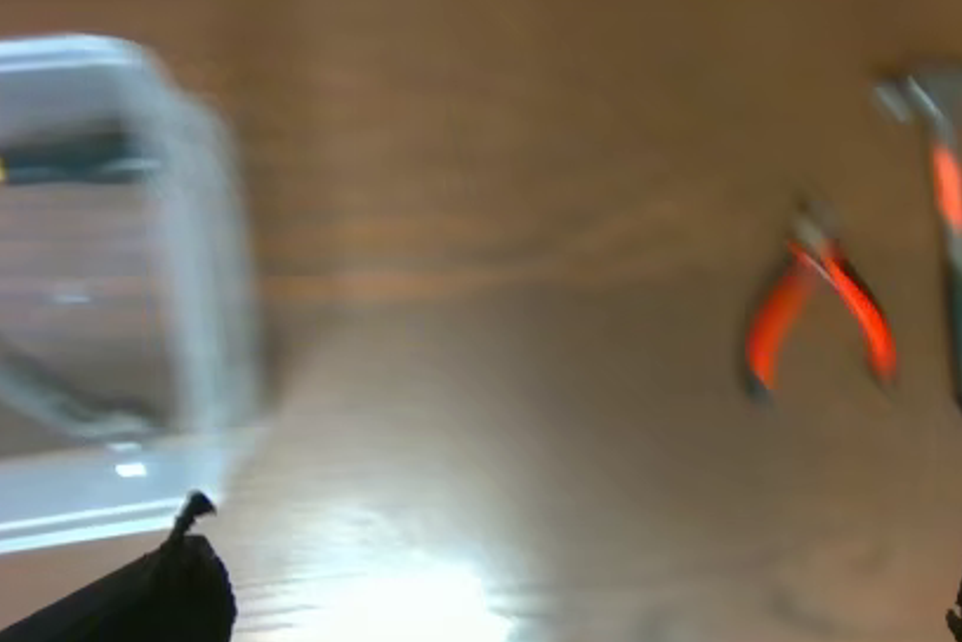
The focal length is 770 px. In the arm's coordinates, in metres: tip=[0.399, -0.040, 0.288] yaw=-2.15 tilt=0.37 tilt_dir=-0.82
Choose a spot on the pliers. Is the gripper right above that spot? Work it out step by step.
Pliers: pixel (816, 260)
Where the gripper would land: (533, 349)
Gap right in the image ≈ 0.147 m
Gap up in the image ≈ 0.047 m
Image right, in the arm's axes = (cos(yaw), sin(yaw)) = (cos(-2.15), sin(-2.15)) = (-0.547, -0.837)
Image up, in the arm's axes = (-sin(yaw), cos(yaw)) = (0.837, -0.547)
Move = gap right × image right + gap up × image up = 0.147 × (-0.547, -0.837) + 0.047 × (0.837, -0.547) = (-0.041, -0.149) m
New position = tip + move = (0.399, -0.040) + (-0.041, -0.149) = (0.358, -0.189) m
Length of the move = √((-0.041)² + (-0.149)²) = 0.155 m
Lined up (within 0.02 m)? 0.155 ≥ 0.02, so no
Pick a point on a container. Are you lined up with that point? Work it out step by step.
Container: pixel (53, 381)
Where the gripper would land: (533, 349)
Gap right in the image ≈ -0.238 m
Gap up in the image ≈ -0.016 m
Image right, in the arm's axes = (cos(yaw), sin(yaw)) = (cos(-2.15), sin(-2.15)) = (-0.547, -0.837)
Image up, in the arm's axes = (-sin(yaw), cos(yaw)) = (0.837, -0.547)
Move = gap right × image right + gap up × image up = -0.238 × (-0.547, -0.837) + (-0.016) × (0.837, -0.547) = (0.117, 0.208) m
New position = tip + move = (0.399, -0.040) + (0.117, 0.208) = (0.516, 0.168) m
Length of the move = √(0.117² + 0.208²) = 0.239 m
Lined up (within 0.02 m)? 0.239 ≥ 0.02, so no
